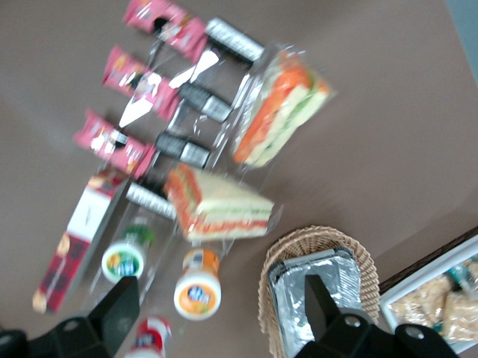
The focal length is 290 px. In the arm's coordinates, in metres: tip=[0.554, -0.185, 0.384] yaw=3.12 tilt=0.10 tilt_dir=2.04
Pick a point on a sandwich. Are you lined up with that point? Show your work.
Sandwich: pixel (216, 209)
Where the gripper would land: (226, 193)
Error right in the picture ≈ -0.010 m
Error up in the picture ≈ -0.008 m
Picture right, in the arm's axes = (cos(yaw), sin(yaw)) = (cos(3.12), sin(3.12)) = (-1.000, 0.022)
Picture up, in the arm's axes = (-sin(yaw), cos(yaw)) = (-0.022, -1.000)
Move = error right × picture right + error up × picture up = -0.010 × (-1.000, 0.022) + (-0.008) × (-0.022, -1.000) = (0.010, 0.008) m
New position = tip + move = (0.554, -0.185) + (0.010, 0.008) = (0.564, -0.177) m
Length of the move = √(0.010² + 0.008²) = 0.013 m
Lined up (within 0.02 m)? 0.013 < 0.02, so yes
